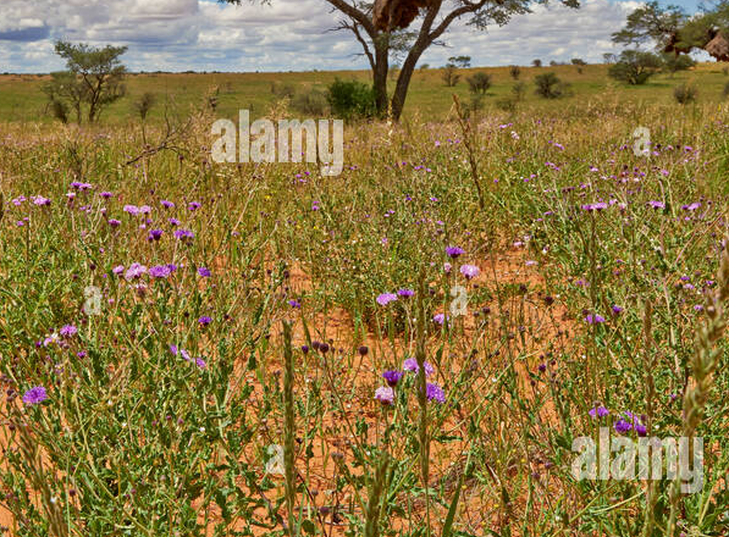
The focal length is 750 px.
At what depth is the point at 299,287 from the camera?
175 inches

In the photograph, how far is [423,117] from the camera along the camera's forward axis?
13442 millimetres

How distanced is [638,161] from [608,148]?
1028 mm

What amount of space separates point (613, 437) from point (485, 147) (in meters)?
5.22

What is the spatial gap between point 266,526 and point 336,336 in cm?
198

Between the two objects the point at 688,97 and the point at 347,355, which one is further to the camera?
the point at 688,97

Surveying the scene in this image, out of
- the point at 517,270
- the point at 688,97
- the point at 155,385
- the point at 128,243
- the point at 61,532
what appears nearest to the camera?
the point at 61,532

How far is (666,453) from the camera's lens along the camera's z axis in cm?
216

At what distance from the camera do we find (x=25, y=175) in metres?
4.79

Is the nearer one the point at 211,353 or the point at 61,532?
the point at 61,532

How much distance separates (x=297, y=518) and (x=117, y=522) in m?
0.51

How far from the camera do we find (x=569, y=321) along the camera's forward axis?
12.3ft

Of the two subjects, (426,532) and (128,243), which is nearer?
(426,532)

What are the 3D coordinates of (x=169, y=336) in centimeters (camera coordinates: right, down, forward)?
(-61, 21, 231)

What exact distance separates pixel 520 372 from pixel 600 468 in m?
1.30

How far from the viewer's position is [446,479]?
7.79 feet

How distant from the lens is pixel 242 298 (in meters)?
2.29

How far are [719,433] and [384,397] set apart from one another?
3.28 feet

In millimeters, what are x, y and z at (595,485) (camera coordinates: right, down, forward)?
(617, 582, 2197)

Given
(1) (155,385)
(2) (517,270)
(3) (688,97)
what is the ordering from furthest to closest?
(3) (688,97) → (2) (517,270) → (1) (155,385)

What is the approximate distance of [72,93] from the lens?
29.3m

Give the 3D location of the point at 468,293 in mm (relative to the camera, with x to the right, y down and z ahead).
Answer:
(496, 112, 3804)

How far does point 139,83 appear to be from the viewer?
4467 cm
